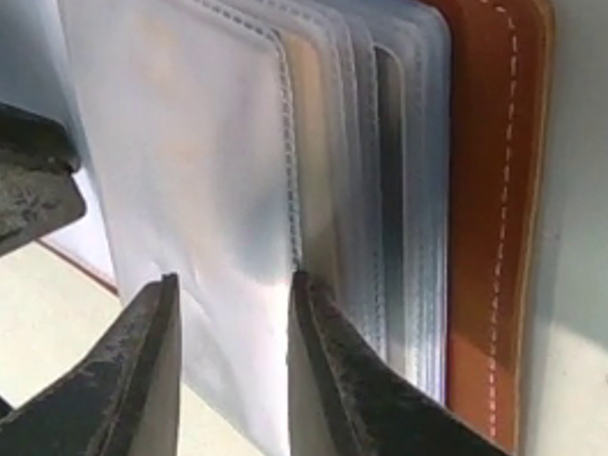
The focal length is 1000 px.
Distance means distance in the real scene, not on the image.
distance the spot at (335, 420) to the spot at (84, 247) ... 5.4 in
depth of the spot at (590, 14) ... 4.4 in
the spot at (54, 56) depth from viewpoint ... 7.1 in
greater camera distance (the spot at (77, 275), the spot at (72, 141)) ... the spot at (77, 275)
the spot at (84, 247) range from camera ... 8.6 in
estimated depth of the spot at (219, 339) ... 7.0 in
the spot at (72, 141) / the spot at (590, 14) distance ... 4.4 in
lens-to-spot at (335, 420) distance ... 3.7 in
